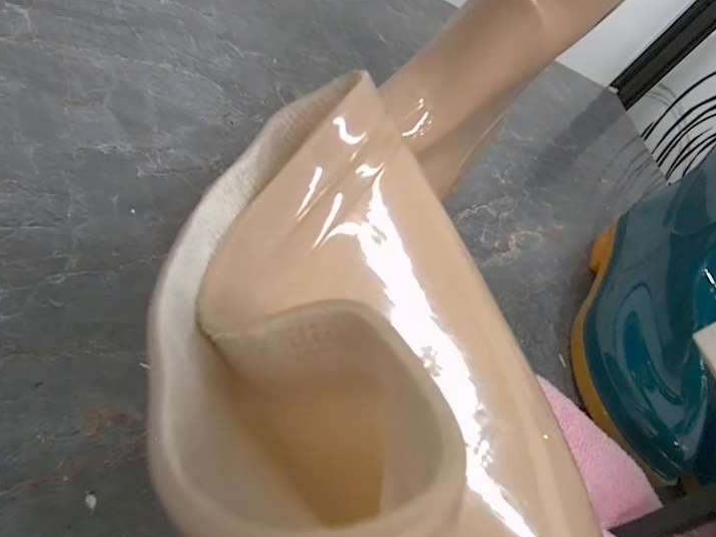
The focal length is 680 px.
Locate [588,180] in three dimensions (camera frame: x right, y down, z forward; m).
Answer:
(0.216, -0.077, 0.625)

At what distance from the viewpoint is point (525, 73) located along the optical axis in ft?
1.045

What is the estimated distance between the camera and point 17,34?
0.318 meters

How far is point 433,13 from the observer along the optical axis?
629 mm

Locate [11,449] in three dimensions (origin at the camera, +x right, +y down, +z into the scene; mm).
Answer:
(-111, 54, 221)

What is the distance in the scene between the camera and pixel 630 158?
0.730m

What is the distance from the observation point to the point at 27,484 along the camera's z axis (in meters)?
0.218

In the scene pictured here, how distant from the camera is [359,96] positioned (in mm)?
161

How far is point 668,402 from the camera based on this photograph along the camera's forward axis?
0.397 m

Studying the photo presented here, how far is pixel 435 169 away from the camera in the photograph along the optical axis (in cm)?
35.3

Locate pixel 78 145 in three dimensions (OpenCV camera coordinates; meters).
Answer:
(-0.124, -0.052, 0.303)

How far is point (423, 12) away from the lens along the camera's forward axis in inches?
24.28
